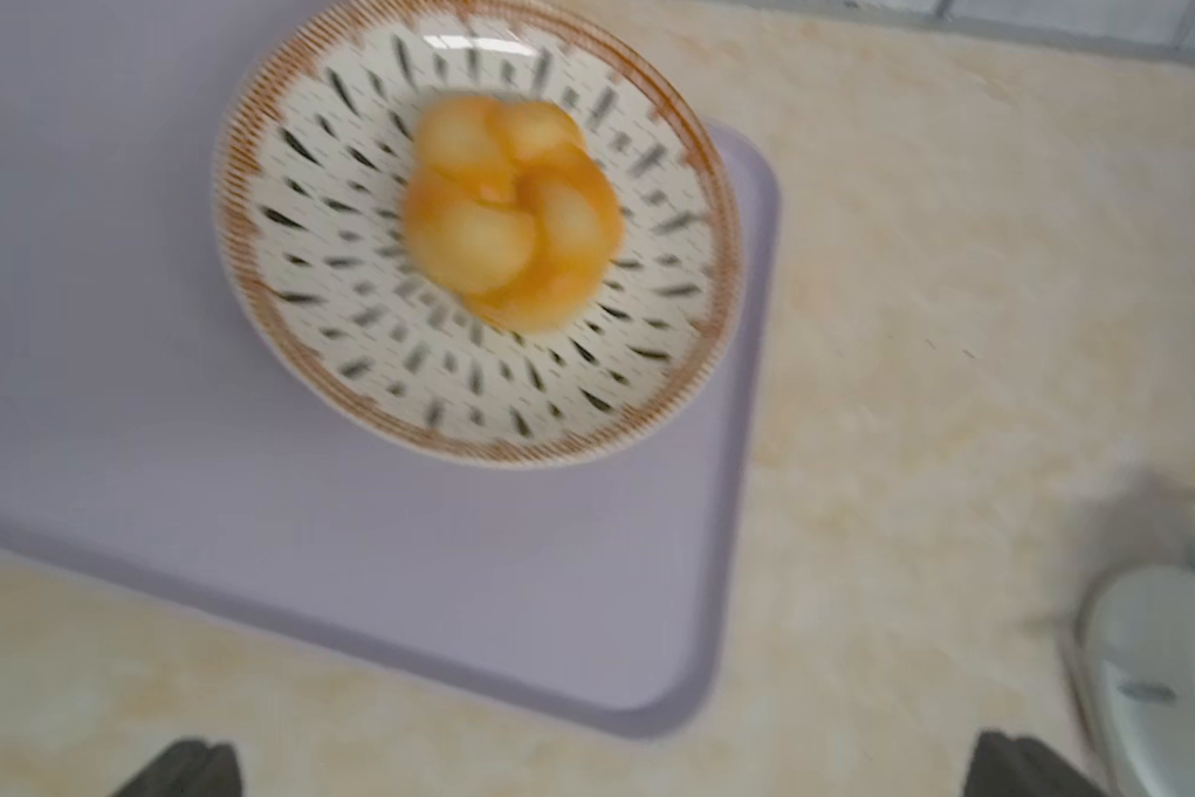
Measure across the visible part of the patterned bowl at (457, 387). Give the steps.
Physical size ≈ 20.2 cm
Edges: (272, 53), (687, 399)
Size in pixels = √((687 − 272)² + (399 − 53)²) = 540 px
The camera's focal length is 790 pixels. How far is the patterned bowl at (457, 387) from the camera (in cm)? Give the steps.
Depth = focal length × physical size ÷ size in pixels = 790 × 20.2 ÷ 540 = 29.6 cm
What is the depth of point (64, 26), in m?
0.314
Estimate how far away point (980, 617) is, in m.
0.336
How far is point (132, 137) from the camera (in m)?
0.303
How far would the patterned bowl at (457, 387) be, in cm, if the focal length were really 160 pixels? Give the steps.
Depth = focal length × physical size ÷ size in pixels = 160 × 20.2 ÷ 540 = 6.0 cm
